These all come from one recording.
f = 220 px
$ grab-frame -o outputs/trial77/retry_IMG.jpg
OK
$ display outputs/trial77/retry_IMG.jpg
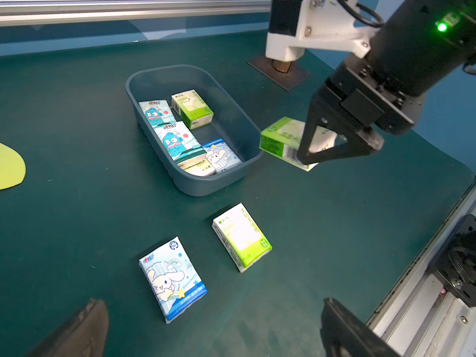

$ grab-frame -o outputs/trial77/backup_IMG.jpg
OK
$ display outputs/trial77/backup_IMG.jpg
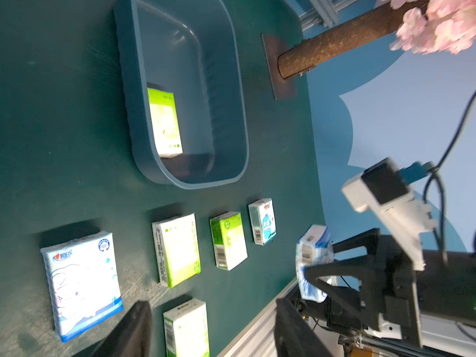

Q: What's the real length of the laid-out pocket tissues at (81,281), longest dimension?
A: 7.3 cm
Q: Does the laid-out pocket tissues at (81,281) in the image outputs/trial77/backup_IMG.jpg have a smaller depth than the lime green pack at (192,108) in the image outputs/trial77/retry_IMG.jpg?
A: yes
